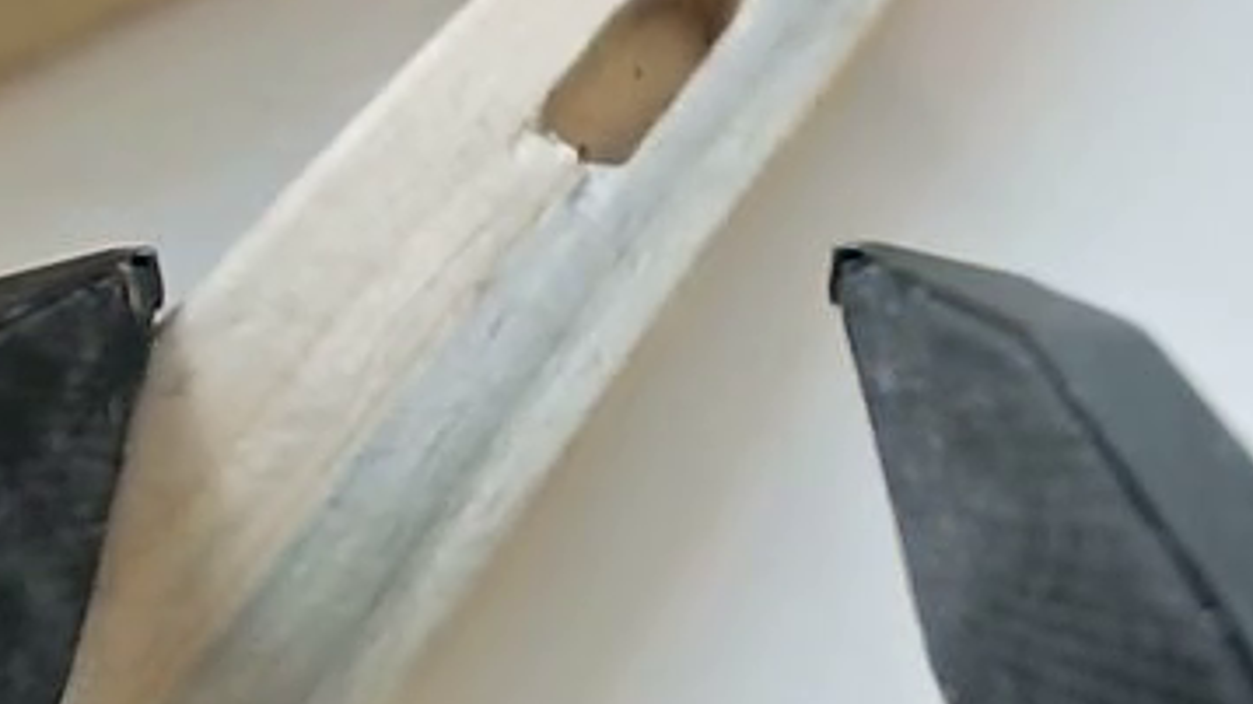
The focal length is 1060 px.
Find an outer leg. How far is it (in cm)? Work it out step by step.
Location: (593, 113)
Opposite edges: (329, 143), (628, 351)
Size in the image = sqrt((628 - 329)^2 + (351 - 143)^2) = 364 px
True size: about 3.4 cm
Distance = focal length * true size / size in the image = 1060 * 3.4 / 364 = 9.9 cm
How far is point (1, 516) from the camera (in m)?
0.071
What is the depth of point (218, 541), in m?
0.087
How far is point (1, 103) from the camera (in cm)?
10.7
